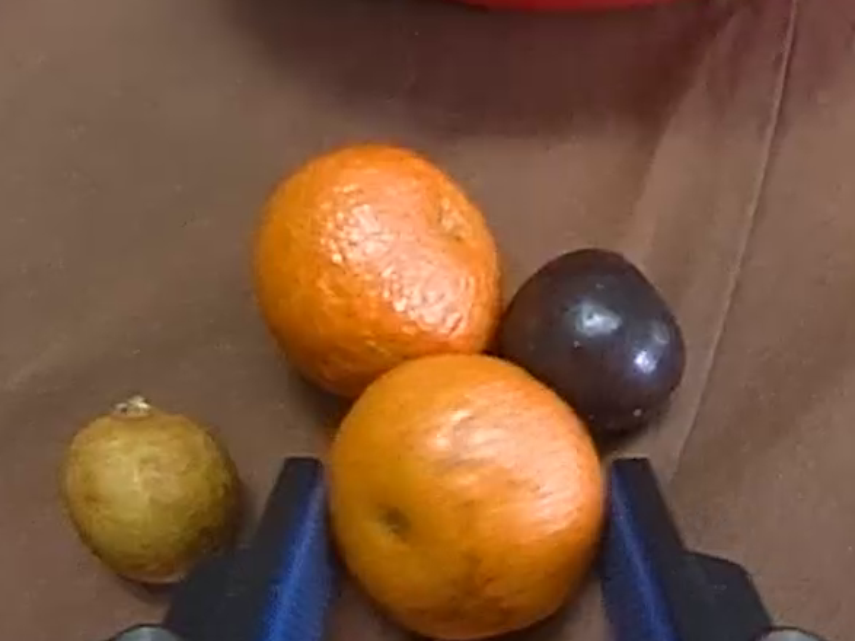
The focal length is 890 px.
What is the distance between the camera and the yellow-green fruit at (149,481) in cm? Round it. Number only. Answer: 12
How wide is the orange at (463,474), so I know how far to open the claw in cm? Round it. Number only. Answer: 4
